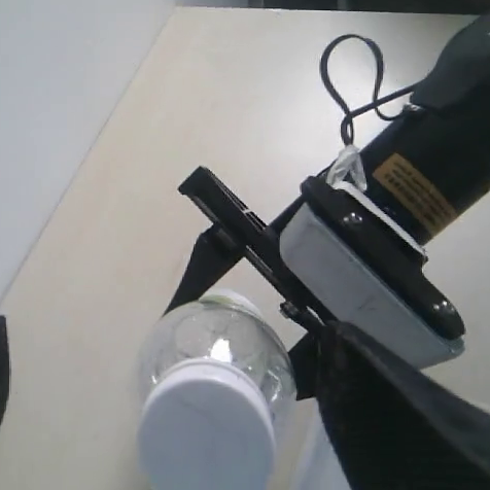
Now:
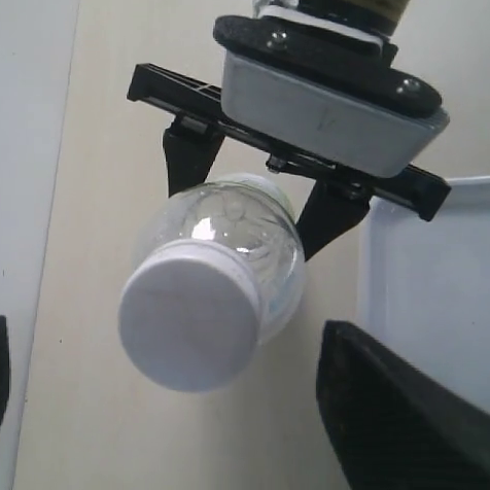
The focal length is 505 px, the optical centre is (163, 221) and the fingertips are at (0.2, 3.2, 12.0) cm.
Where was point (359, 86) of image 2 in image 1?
[408, 291]
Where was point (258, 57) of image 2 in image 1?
[334, 226]
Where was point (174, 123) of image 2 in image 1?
[210, 230]
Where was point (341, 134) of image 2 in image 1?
[374, 321]
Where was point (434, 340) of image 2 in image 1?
out of view
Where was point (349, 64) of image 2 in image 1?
[405, 267]
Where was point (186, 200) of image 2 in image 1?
[209, 313]
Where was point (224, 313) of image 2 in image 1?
[245, 442]
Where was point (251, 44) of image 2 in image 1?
[331, 213]
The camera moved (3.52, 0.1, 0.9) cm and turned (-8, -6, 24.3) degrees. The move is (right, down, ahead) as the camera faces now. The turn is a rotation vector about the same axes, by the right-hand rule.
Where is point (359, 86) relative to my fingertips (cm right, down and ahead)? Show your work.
Match in image 1: (408, 291)
Lens distortion: small
Corrected for the turn = (408, 291) rotated by (8, 6, -24.3) degrees = (470, 99)
Shift in x = 470 − 359 = 111 px
Pixels from centre = 470 − 163 = 307 px
Depth = (focal length × move right − pixels from centre × move ahead) / shift = (505 × 3.52 − 307 × 0.9) / 111 = (1777.6 − 276.3) / 111 = 1501.3 / 111 = 13.5 cm
Right of the camera = (x − centre x) × depth / focal length = (359 − 163) × 13.5 / 505 = 5.2 cm
Down from the camera = (y − centre y) × depth / focal length = (86 − 221) × 13.5 / 505 = -3.6 cm
Offset = (right, down, depth) − fingertips = (5.2, -3.6, 13.5) − (0.2, 3.2, 12.0) = (5.0, -6.8, 1.5) cm
Between the fingers? no
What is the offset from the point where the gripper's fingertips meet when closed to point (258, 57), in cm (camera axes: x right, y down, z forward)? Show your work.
Match in image 1: (334, 226)
Lens distortion: small
Corrected for the turn = (334, 226) rotated by (8, 6, -24.3) degrees = (368, 69)
Shift in x = 368 − 258 = 110 px
Pixels from centre = 368 − 163 = 205 px
Depth = (focal length × move right − pixels from centre × move ahead) / shift = (505 × 3.52 − 205 × 0.9) / 110 = (1777.6 − 184.5) / 110 = 1593.1 / 110 = 14.5 cm
Right of the camera = (x − centre x) × depth / focal length = (258 − 163) × 14.5 / 505 = 2.7 cm
Down from the camera = (y − centre y) × depth / focal length = (57 − 221) × 14.5 / 505 = -4.7 cm
Offset = (right, down, depth) − fingertips = (2.7, -4.7, 14.5) − (0.2, 3.2, 12.0) = (2.5, -7.9, 2.5) cm
Between the fingers? no
